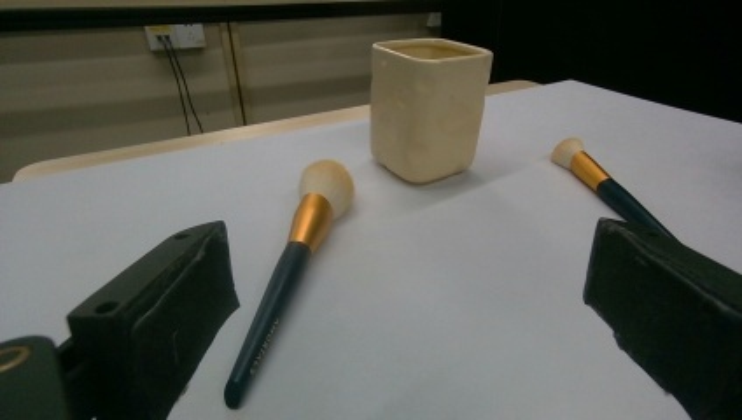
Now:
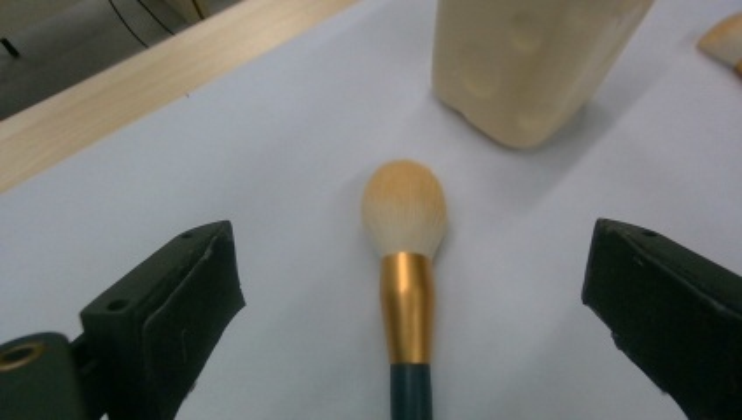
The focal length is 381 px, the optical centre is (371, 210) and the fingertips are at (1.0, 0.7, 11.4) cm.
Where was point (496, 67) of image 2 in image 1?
[393, 122]
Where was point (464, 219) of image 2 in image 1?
[368, 210]
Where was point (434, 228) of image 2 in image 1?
[339, 189]
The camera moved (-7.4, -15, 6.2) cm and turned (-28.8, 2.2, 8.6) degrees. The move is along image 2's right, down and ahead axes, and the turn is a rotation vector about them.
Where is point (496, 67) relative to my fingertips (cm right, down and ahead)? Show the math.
In image 1: (393, 122)
Lens distortion: small
With the camera's turn undone = (393, 122) rotated by (28.8, -2.2, -8.6) degrees = (347, -132)
Shift in y = -132 - 67 = -199 px
Pixels from centre = -132 - 210 = -342 px
Depth = (focal length · move down - pixels from centre · move ahead) / shift = (381 · (-15) - (-342) · 6.2) / (-199) = (-5715 - (-2120.4)) / (-199) = -3594.6 / (-199) = 18.1 cm
Right of the camera = (x - centre x) · depth / focal length = (496 - 371) · 18.1 / 381 = 5.9 cm
Down from the camera = (y - centre y) · depth / focal length = (67 - 210) · 18.1 / 381 = -6.8 cm
Offset = (right, down, depth) - fingertips = (5.9, -6.8, 18.1) - (1.0, 0.7, 11.4) = (4.9, -7.5, 6.7) cm
Between the fingers? no
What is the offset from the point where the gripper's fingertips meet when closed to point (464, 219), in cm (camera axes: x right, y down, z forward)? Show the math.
In image 1: (368, 210)
Lens distortion: small
With the camera's turn undone = (368, 210) rotated by (28.8, -2.2, -8.6) degrees = (336, 3)
Shift in y = 3 - 219 = -216 px
Pixels from centre = 3 - 210 = -207 px
Depth = (focal length · move down - pixels from centre · move ahead) / shift = (381 · (-15) - (-207) · 6.2) / (-216) = (-5715 - (-1283.4)) / (-216) = -4431.6 / (-216) = 20.5 cm
Right of the camera = (x - centre x) · depth / focal length = (464 - 371) · 20.5 / 381 = 5.0 cm
Down from the camera = (y - centre y) · depth / focal length = (219 - 210) · 20.5 / 381 = 0.5 cm
Offset = (right, down, depth) - fingertips = (5.0, 0.5, 20.5) - (1.0, 0.7, 11.4) = (4.0, -0.2, 9.1) cm
Between the fingers? no
